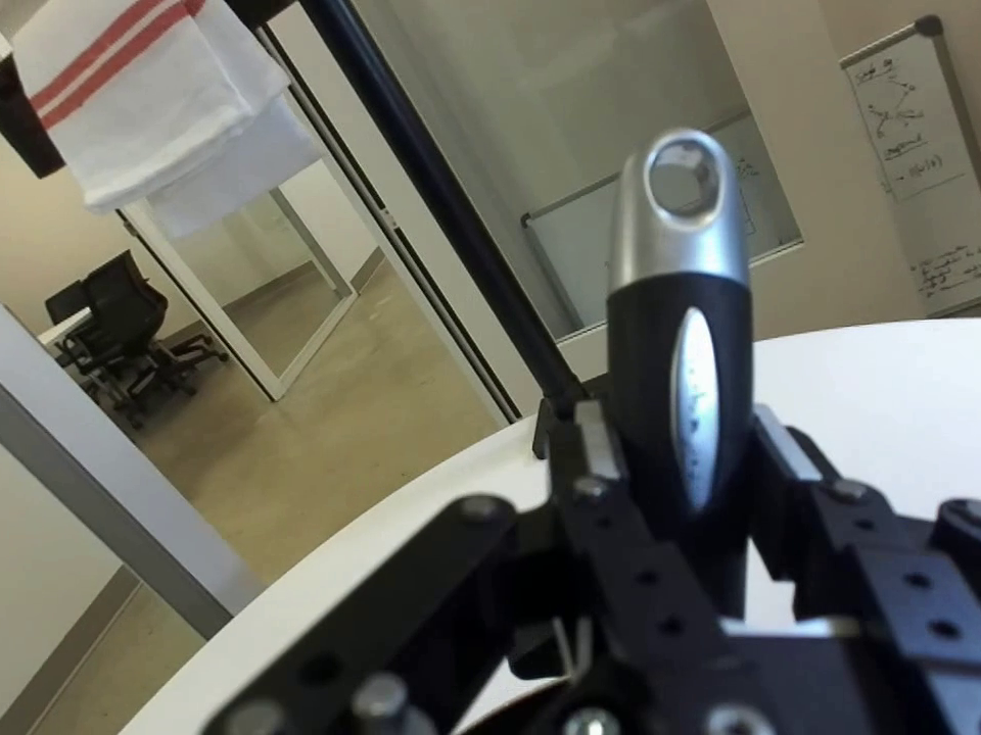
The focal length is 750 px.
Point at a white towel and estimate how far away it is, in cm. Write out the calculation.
Location: (152, 80)
Edges: (34, 107), (280, 99)
Size in the image = √((280 - 34)² + (107 - 99)²) = 246 px
Physical size ≈ 16.7 cm
Depth = focal length · physical size / size in the image = 750 · 16.7 / 246 = 50.9 cm
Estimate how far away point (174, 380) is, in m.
4.393
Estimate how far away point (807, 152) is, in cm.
150.7
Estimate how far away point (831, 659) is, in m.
0.093
